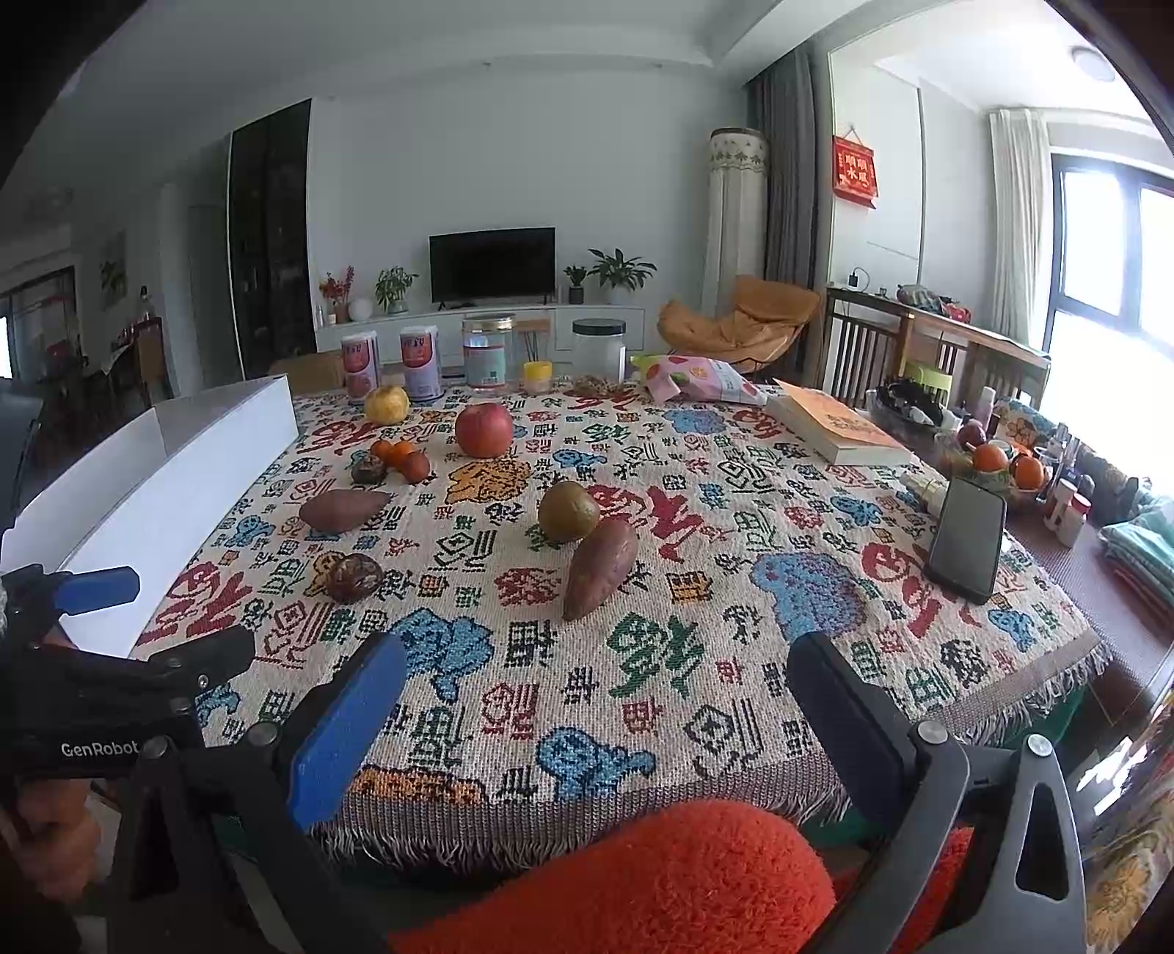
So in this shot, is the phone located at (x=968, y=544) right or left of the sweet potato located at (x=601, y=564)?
right

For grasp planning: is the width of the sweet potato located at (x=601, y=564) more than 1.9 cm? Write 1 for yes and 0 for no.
1

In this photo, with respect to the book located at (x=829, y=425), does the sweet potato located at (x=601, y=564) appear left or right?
left

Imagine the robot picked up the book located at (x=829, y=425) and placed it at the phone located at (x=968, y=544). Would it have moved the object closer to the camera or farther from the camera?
closer

